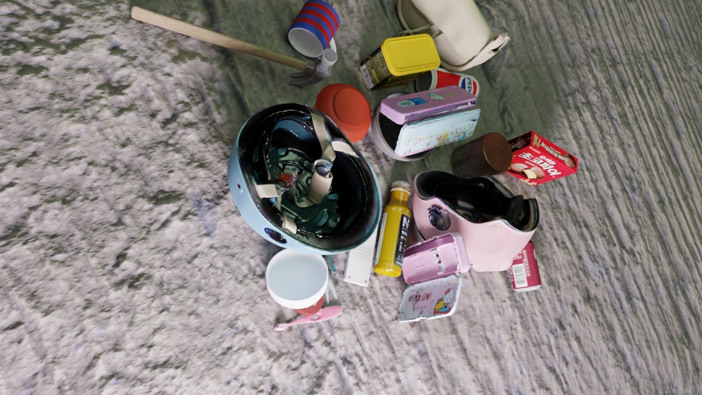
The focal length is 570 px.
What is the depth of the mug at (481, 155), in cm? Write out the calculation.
Endpoints: (450, 155), (512, 155)
Actual size ≈ 13.5 cm
Size in the image = 512 − 450 = 62 px
Depth = focal length × actual size / size in the image = 570 × 13.5 / 62 = 124.1 cm
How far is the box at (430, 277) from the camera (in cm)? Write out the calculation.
Endpoints: (435, 236), (435, 318)
Actual size ≈ 15.1 cm
Size in the image = 318 − 236 = 82 px
Depth = focal length × actual size / size in the image = 570 × 15.1 / 82 = 105.0 cm
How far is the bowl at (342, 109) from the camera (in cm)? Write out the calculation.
Endpoints: (322, 88), (367, 131)
Actual size ≈ 12.1 cm
Size in the image = √((367 − 322)² + (131 − 88)²) = 62 px
Depth = focal length × actual size / size in the image = 570 × 12.1 / 62 = 111.2 cm
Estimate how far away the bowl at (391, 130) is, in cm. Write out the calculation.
Endpoints: (386, 96), (414, 161)
Actual size ≈ 14.2 cm
Size in the image = √((414 − 386)² + (161 − 96)²) = 71 px
Depth = focal length × actual size / size in the image = 570 × 14.2 / 71 = 114.0 cm
